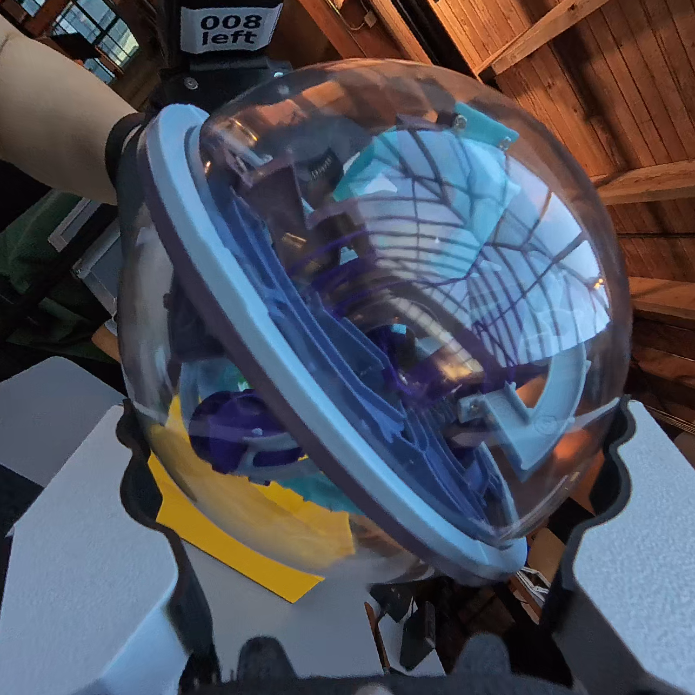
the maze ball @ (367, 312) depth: 4 inches.
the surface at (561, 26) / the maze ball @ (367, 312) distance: 137 inches.
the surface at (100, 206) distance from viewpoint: 29 inches.
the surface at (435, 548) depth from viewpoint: 3 inches.
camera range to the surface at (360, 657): 21 inches.
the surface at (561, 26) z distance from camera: 109 inches.
